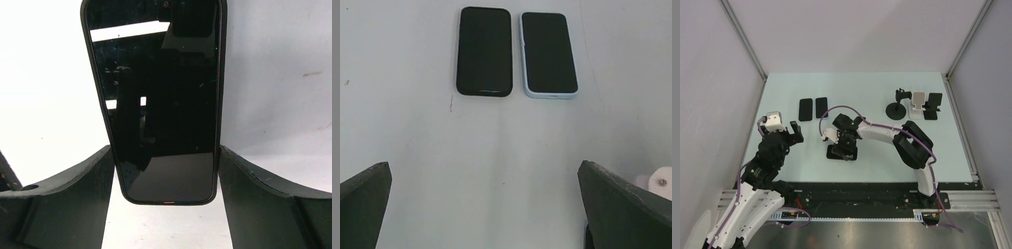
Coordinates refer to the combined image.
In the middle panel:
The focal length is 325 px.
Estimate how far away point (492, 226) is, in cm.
36.1
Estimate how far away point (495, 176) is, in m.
0.386
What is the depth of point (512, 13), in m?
0.500
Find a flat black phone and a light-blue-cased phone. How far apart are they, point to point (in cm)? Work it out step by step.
Flat black phone: pixel (485, 51), depth ≈ 45.1 cm
Light-blue-cased phone: pixel (549, 53), depth ≈ 46.0 cm
Gap across the image ≈ 9.1 cm
Depth gap = 46.0 - 45.1 = 0.9 cm
Straight-line distance = sqrt(gap across the image^2 + depth gap^2) = sqrt(9.1^2 + 0.9^2) = 9.1 cm
